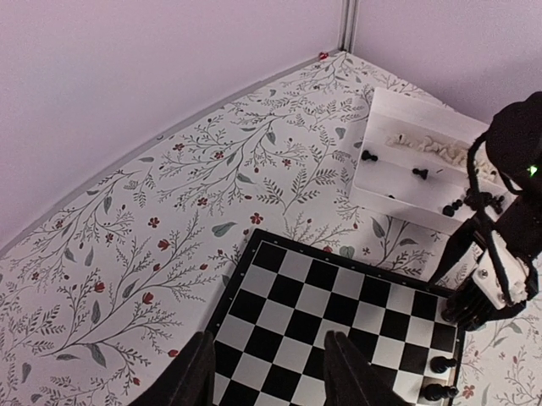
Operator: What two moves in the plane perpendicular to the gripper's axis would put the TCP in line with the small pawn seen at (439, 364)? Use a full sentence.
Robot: Aligning the claw with the small pawn seen at (439, 364) in the gripper's frame takes 0.182 m to the right and 0.175 m down.
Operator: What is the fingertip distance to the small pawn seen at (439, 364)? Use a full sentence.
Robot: Measured at the fingertips, my distance to the small pawn seen at (439, 364) is 0.264 m.
